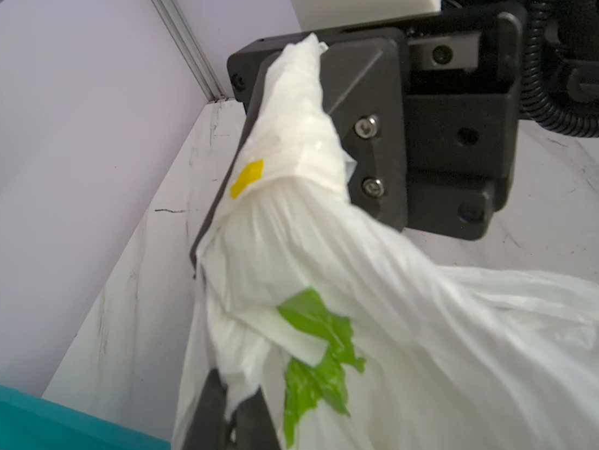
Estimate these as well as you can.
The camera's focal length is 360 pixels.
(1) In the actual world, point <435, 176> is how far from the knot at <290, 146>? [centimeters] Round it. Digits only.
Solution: 8
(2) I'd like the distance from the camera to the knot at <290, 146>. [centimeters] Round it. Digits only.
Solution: 8
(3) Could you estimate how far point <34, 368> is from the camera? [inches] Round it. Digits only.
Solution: 19
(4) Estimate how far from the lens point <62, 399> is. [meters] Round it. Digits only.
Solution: 0.45
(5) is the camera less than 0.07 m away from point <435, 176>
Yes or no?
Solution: No.
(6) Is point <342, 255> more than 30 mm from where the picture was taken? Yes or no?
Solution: Yes.
